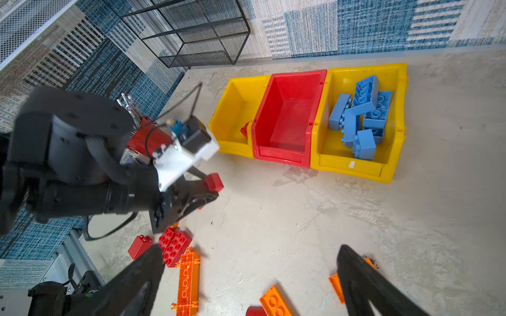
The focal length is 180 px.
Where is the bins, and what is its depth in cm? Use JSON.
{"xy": [279, 157], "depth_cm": 36.2}
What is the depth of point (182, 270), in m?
0.36
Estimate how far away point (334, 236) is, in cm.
29.6
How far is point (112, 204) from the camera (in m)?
0.20
